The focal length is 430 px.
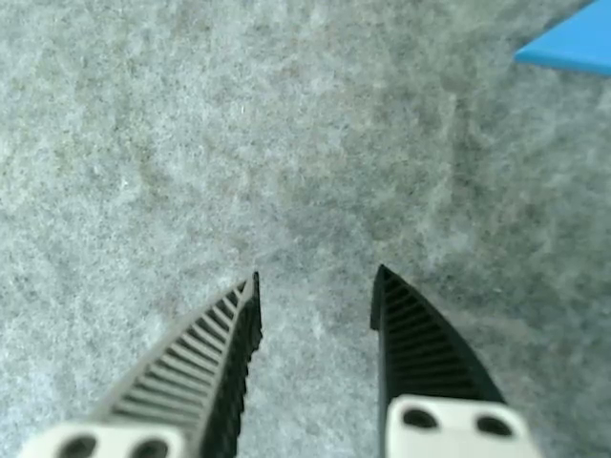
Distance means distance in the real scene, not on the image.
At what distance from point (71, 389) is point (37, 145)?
9.6 cm

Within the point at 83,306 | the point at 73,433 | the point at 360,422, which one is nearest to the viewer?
the point at 73,433

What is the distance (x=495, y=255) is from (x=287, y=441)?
0.089 metres

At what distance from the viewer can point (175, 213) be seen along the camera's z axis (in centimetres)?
15.1

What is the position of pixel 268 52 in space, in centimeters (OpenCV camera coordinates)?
(-1.1, -5.8, 13.8)

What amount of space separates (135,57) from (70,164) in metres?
0.047

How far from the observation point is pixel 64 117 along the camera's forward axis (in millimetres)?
162

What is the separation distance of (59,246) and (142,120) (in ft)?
0.197

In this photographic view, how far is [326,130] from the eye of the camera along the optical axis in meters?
0.134

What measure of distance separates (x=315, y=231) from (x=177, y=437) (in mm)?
79

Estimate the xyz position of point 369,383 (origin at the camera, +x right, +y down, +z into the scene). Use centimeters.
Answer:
(2.0, 4.7, 13.5)

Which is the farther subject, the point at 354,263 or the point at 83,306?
the point at 83,306

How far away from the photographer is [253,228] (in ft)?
0.467

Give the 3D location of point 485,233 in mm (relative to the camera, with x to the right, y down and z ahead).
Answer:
(51, 0, 122)

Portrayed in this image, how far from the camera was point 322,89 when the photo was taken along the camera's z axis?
0.438 ft

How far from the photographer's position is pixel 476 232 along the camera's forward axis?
12.3 cm

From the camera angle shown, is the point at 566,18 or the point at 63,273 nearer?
the point at 566,18

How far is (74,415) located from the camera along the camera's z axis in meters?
0.170

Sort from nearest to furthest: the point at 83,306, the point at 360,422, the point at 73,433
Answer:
1. the point at 73,433
2. the point at 360,422
3. the point at 83,306

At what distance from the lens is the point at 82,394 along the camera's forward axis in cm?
16.8

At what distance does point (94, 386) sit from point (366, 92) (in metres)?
0.147

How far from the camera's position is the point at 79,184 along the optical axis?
16.2 cm

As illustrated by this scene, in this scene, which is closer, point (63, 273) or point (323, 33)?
point (323, 33)
